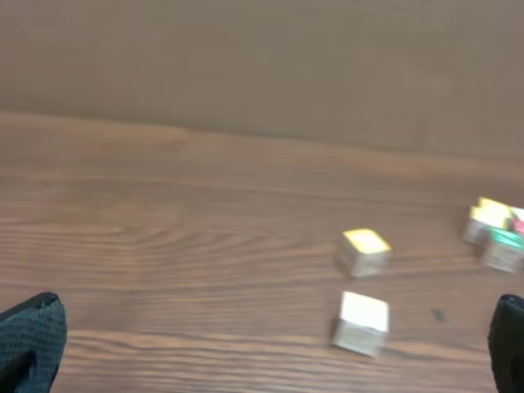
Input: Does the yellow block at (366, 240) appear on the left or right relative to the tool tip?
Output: right
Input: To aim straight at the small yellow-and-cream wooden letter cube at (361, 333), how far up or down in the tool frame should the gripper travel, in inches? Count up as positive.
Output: -6.4
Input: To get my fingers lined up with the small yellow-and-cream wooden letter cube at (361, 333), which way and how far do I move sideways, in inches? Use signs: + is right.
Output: +2.6
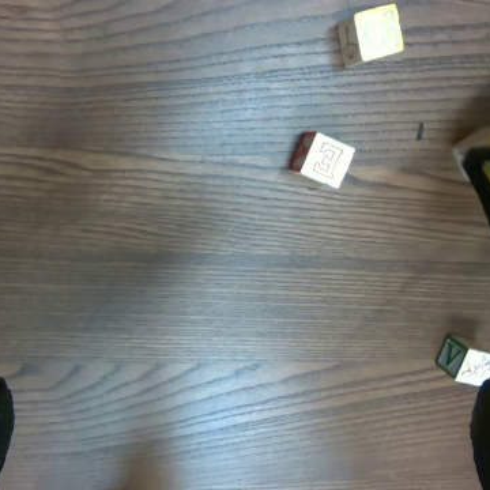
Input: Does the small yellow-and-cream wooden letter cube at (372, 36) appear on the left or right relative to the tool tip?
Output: right
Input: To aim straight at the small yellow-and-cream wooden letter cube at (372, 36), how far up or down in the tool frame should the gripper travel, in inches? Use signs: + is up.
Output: +2.7
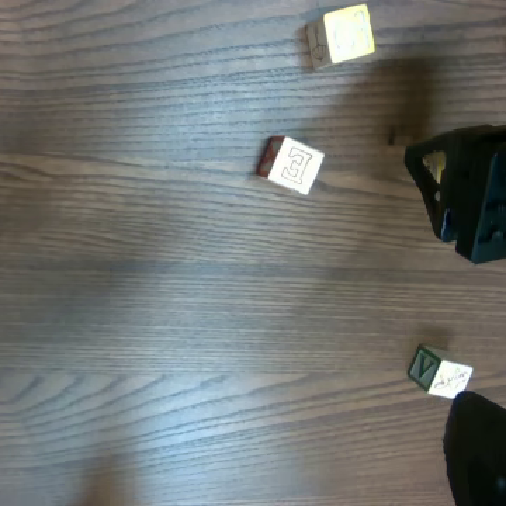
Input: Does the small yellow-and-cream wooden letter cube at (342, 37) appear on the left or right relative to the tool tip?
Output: right
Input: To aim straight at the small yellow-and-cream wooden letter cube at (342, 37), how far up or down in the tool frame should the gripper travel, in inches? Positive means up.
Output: +2.7
